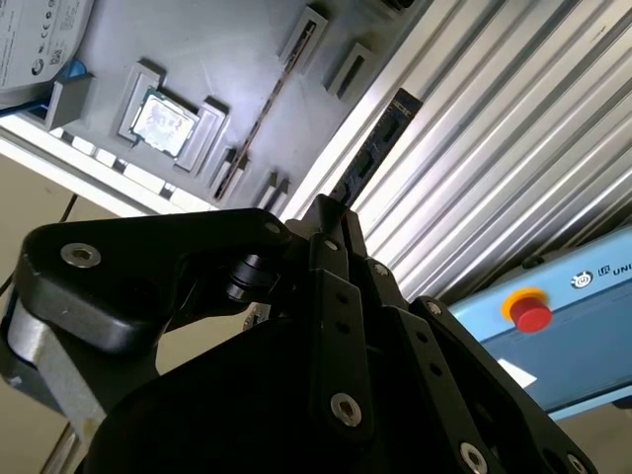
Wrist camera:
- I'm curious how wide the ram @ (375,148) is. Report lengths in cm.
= 1.0
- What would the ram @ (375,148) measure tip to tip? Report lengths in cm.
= 4.6
